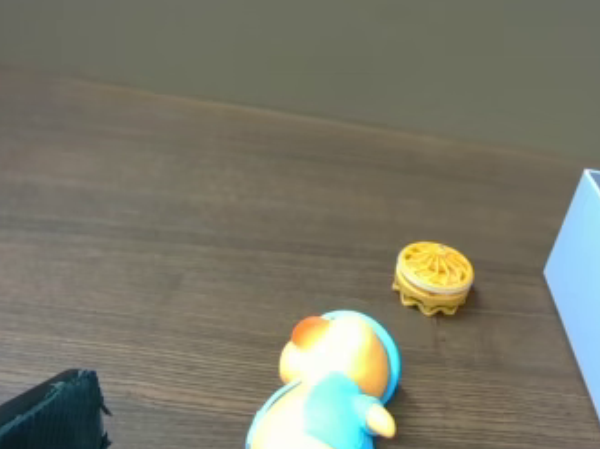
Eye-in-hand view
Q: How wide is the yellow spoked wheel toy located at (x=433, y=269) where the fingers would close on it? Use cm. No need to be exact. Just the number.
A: 5
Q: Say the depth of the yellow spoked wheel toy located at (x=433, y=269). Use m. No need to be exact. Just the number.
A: 0.38
